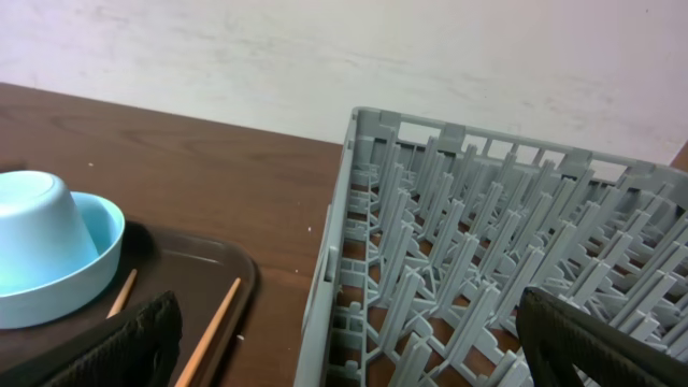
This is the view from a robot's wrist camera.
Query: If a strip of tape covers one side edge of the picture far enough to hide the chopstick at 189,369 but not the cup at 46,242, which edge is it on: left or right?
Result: right
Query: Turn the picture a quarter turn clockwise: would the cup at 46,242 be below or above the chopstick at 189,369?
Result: above
